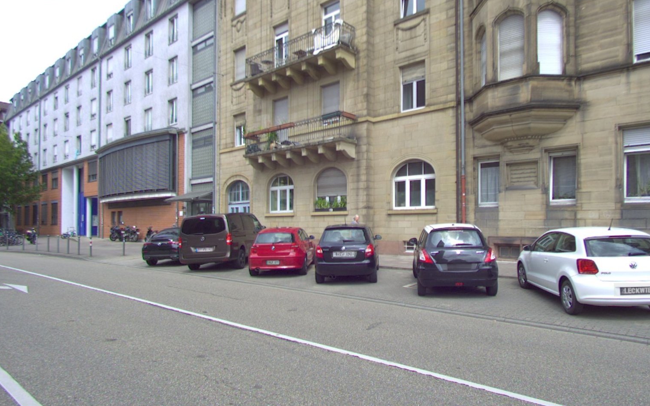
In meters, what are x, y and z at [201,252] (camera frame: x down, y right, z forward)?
(1.57, -4.00, 14.10)

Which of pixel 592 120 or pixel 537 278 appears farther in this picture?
pixel 592 120

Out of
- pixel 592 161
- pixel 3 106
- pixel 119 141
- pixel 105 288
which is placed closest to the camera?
pixel 105 288

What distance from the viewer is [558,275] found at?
7.75 metres

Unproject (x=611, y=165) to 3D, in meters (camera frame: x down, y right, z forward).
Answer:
(-1.03, 8.02, 11.75)

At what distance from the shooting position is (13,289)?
10.7 metres

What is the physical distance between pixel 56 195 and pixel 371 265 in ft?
151

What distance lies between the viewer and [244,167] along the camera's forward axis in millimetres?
23604

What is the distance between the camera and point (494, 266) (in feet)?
28.1

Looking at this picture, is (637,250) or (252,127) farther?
(252,127)

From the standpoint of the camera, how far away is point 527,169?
13.5 meters

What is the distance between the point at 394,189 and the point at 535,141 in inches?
221

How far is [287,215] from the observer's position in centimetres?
2036

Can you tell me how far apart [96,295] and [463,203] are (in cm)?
1121

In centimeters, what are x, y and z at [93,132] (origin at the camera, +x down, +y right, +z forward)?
(-611, -2077, 3960)

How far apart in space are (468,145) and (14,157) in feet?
146

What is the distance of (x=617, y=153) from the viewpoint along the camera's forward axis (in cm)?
1170

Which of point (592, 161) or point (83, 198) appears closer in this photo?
point (592, 161)

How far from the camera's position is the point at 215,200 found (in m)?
25.4

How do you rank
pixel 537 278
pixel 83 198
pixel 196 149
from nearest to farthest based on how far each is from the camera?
1. pixel 537 278
2. pixel 196 149
3. pixel 83 198

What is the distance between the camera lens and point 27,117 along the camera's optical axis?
5525cm

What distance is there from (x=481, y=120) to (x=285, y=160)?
947 centimetres

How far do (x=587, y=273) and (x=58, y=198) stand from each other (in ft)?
165
